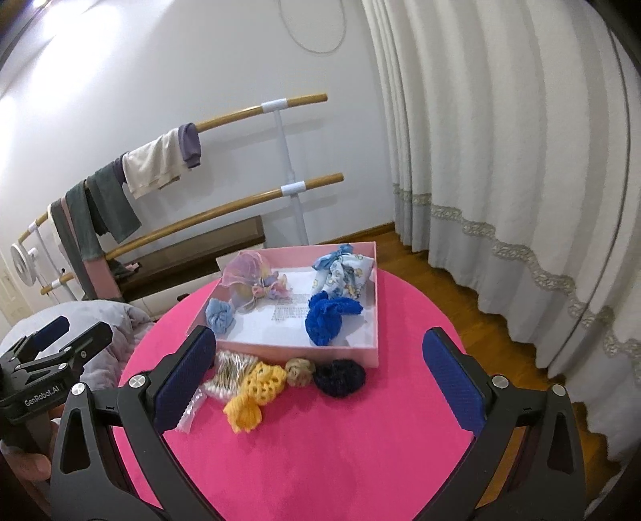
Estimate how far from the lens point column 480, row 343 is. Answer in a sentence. The distance from the camera to point column 480, row 343 is 92.9 cm.
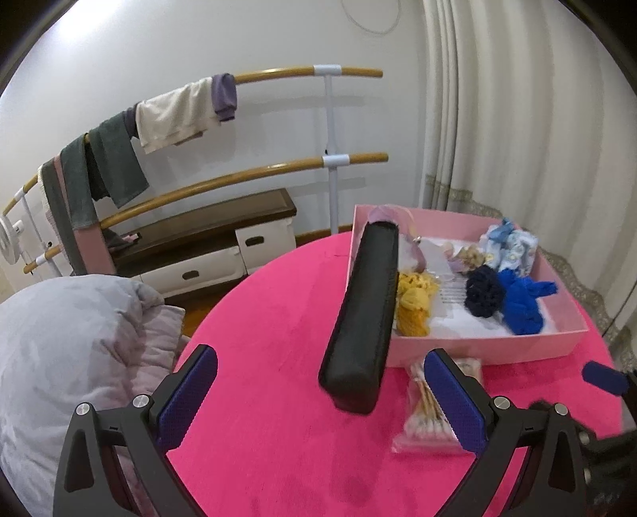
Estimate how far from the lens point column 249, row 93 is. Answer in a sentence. The distance from the camera to point column 249, row 93 is 94.8 cm.
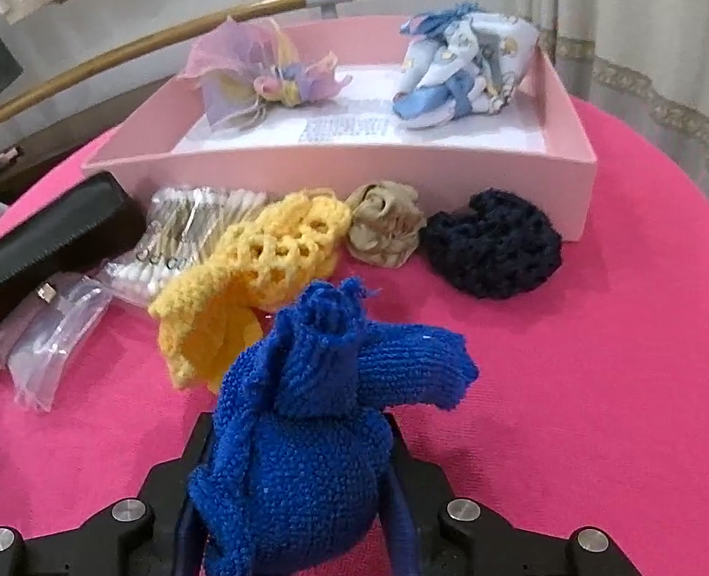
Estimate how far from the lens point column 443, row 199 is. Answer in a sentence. The distance from the camera to point column 443, row 199 is 19.6 cm.
